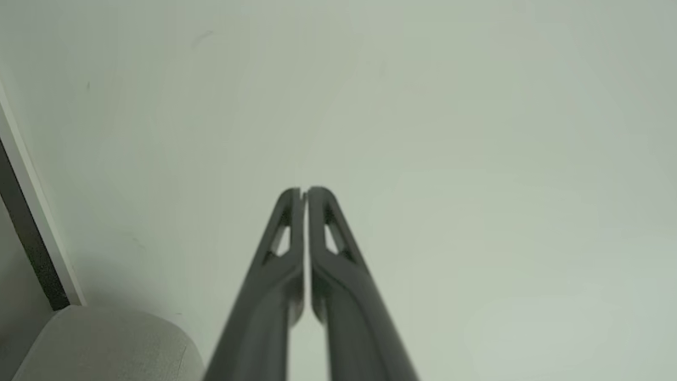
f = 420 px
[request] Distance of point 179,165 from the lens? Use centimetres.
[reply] roughly 63.0 centimetres
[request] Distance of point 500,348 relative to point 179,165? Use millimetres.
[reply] roughly 772 millimetres
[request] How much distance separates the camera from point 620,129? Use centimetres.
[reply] roughly 64.8 centimetres
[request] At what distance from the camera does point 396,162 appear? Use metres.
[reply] roughly 0.658 metres
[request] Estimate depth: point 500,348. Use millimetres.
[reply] roughly 940 millimetres
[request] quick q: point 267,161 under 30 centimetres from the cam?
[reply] nope
